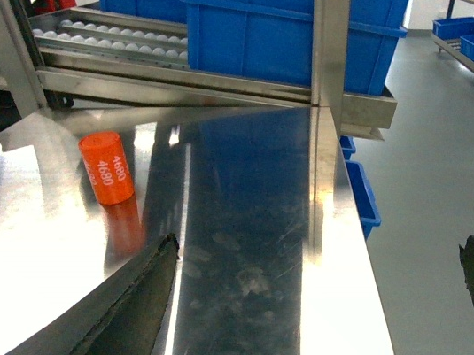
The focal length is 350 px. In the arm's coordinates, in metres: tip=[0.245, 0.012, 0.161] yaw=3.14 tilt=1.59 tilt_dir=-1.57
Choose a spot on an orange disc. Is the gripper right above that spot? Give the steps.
Orange disc: pixel (100, 148)
Spot straight below the gripper: below the image
Gap right in the image ≈ -0.230 m
Gap up in the image ≈ 0.290 m
Image right, in the arm's axes = (cos(yaw), sin(yaw)) = (cos(3.14), sin(3.14)) = (-1.000, 0.002)
Image up, in the arm's axes = (-sin(yaw), cos(yaw)) = (-0.002, -1.000)
Move = gap right * image right + gap up * image up = -0.230 * (-1.000, 0.002) + 0.290 * (-0.002, -1.000) = (0.229, -0.290) m
Target = tip + move = (0.245, 0.012) + (0.229, -0.290) = (0.474, -0.278) m
Length of the move = sqrt(0.229^2 + (-0.290)^2) = 0.370 m
Lined up (within 0.02 m)? 0.370 >= 0.02, so no
